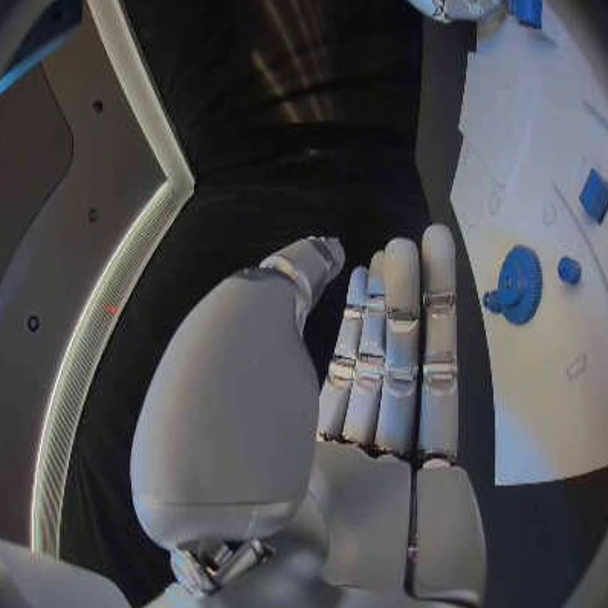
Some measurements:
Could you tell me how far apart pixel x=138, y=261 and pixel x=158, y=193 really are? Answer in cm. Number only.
46.8
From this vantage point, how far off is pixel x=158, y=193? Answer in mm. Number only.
1243
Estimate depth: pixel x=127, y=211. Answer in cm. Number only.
105.7
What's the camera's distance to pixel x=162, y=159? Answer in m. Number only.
1.277
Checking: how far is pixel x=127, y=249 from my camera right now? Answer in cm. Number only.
104.6
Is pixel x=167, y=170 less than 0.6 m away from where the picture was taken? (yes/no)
no
